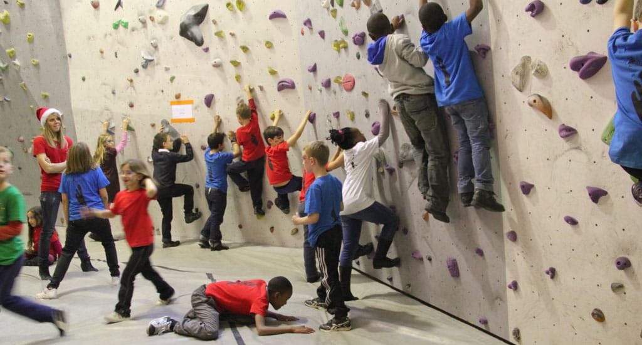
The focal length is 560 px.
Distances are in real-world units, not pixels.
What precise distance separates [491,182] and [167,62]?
423 cm

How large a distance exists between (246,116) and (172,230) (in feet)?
6.29

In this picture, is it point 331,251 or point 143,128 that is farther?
point 143,128

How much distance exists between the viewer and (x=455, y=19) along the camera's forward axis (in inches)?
117

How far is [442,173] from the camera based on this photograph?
3338 millimetres

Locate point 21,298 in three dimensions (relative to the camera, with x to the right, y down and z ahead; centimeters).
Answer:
(-169, 71, 313)

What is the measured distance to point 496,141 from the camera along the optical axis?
301 cm

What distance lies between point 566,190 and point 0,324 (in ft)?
11.3

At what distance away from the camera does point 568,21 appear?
8.21ft

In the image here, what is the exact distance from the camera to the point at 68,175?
13.3 feet

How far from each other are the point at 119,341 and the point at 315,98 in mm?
2711

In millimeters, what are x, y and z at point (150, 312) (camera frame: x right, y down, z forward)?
(-1129, 926, 3684)

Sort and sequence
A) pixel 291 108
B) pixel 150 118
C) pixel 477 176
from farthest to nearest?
pixel 150 118
pixel 291 108
pixel 477 176

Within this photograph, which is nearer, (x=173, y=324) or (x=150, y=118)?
(x=173, y=324)

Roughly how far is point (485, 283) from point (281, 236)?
269 centimetres

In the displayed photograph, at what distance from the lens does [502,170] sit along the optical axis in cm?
301

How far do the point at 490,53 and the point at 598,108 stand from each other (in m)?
0.71

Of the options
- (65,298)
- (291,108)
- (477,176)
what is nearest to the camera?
(477,176)

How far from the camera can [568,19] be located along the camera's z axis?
98.4 inches

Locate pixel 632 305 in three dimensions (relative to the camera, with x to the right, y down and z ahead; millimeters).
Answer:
(1351, 578, 2410)

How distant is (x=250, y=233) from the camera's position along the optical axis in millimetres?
5844

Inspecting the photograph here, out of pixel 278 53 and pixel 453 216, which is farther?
pixel 278 53

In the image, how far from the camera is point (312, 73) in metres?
5.00
